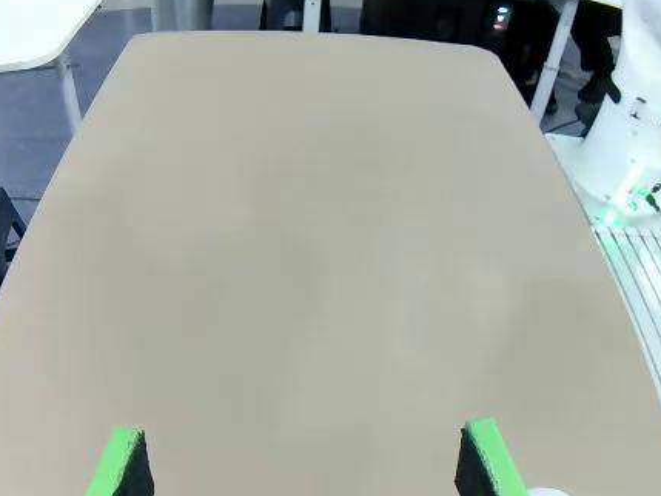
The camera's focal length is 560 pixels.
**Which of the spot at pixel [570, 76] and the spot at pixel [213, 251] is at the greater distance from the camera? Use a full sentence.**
Looking at the spot at pixel [570, 76] and the spot at pixel [213, 251], the one further back is the spot at pixel [570, 76].

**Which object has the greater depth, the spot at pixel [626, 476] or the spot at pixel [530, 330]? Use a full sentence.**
Of the spot at pixel [626, 476] and the spot at pixel [530, 330], the more remote from the camera is the spot at pixel [530, 330].

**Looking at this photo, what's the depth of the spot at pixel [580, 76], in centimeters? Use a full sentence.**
From the viewpoint of this photo, the spot at pixel [580, 76] is 278.5 cm away.

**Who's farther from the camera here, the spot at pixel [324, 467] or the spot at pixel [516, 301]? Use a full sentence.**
Of the spot at pixel [324, 467] and the spot at pixel [516, 301], the camera is farther from the spot at pixel [516, 301].

